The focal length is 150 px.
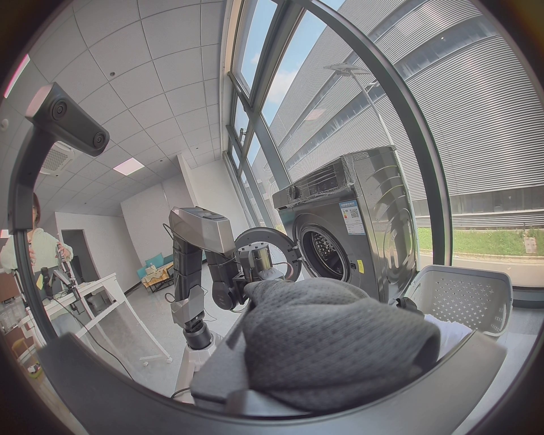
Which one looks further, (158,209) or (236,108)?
(158,209)

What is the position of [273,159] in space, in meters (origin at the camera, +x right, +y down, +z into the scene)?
(0.023, -0.716, 1.779)

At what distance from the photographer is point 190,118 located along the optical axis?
7.702 feet

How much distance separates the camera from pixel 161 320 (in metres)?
1.624

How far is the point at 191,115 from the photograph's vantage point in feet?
7.420

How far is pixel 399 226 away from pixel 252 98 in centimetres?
200.1

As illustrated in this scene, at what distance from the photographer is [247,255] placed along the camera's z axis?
0.240 meters

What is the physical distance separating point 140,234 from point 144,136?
11.714ft

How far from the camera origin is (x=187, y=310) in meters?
0.331

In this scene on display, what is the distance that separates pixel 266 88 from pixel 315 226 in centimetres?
159.9

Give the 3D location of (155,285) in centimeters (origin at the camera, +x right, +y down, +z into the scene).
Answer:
(-348.8, 207.3, 346.4)

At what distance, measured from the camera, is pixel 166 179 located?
4.266 m

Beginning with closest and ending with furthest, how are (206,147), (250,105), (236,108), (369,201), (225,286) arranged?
(225,286), (369,201), (250,105), (236,108), (206,147)

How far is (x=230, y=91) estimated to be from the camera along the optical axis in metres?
2.050

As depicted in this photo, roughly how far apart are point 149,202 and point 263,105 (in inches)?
191.63

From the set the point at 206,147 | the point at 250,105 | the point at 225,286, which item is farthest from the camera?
the point at 206,147

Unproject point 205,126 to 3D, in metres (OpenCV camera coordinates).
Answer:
(-1.467, -2.005, 2.789)

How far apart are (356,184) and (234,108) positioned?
3.089 metres

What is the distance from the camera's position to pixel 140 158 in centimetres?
257.5

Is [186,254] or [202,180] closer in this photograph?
[186,254]

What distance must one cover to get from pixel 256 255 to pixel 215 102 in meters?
3.112

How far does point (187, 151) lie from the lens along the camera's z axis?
11.181ft

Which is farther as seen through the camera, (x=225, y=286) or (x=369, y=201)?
(x=369, y=201)
